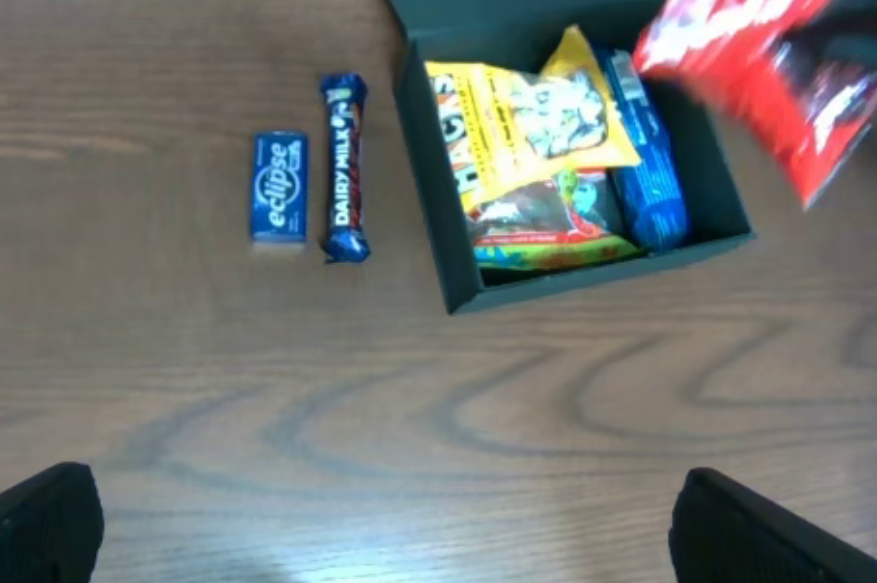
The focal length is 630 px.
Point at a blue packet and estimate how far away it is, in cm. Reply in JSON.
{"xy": [650, 190], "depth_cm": 45.6}
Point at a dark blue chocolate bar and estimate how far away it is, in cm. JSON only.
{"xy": [344, 87], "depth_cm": 46.6}
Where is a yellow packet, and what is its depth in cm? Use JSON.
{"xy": [528, 124], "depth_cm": 44.3}
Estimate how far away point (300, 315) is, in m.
0.451
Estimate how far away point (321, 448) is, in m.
0.432
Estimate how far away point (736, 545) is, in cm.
7.9
